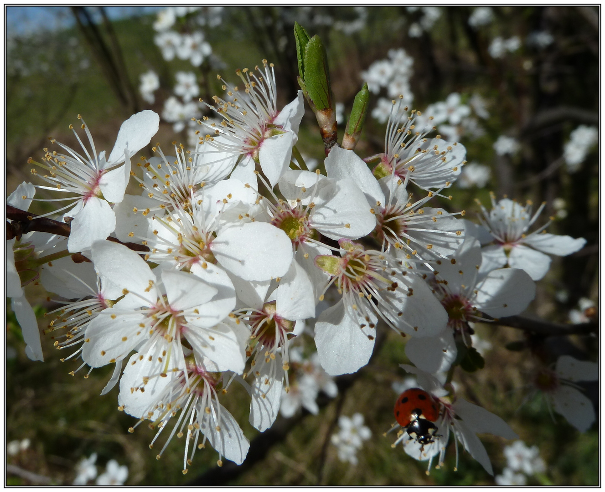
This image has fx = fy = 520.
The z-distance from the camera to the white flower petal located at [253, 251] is 2.2 inches.
